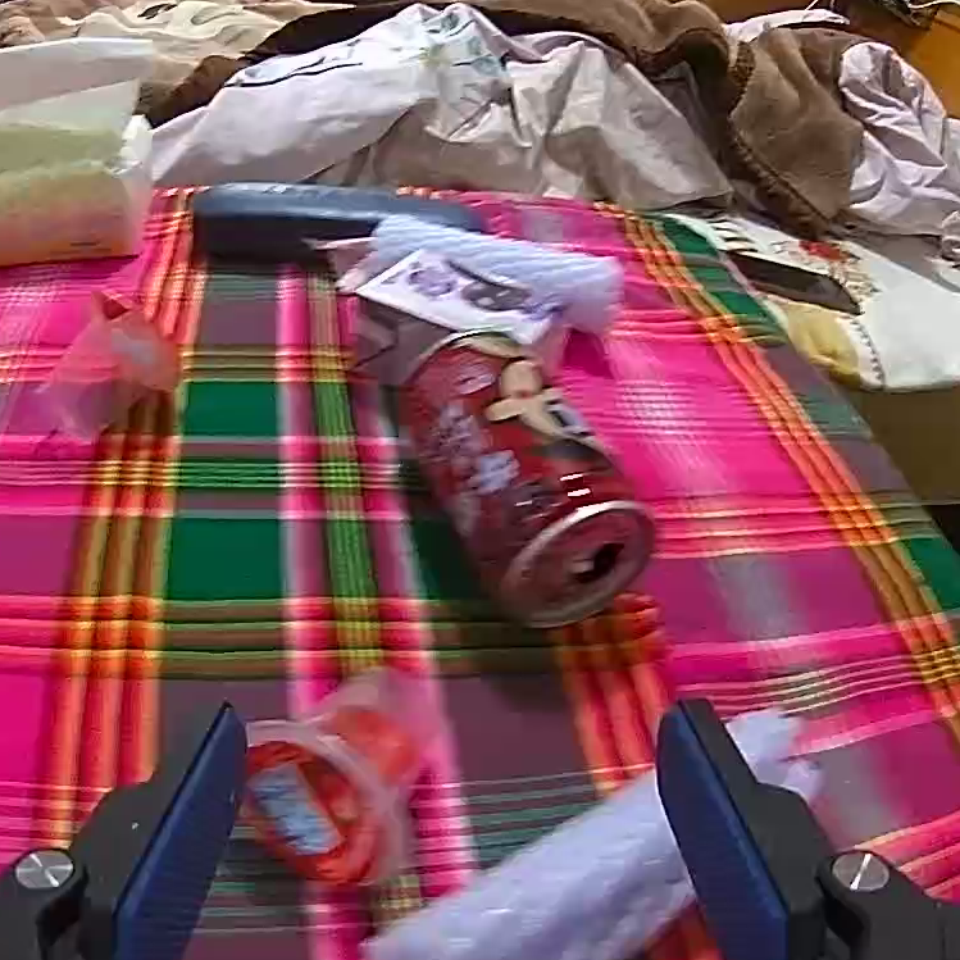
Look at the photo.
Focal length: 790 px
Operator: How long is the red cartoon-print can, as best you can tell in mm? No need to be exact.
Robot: 95 millimeters
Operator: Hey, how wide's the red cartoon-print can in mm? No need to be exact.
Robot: 45 millimeters
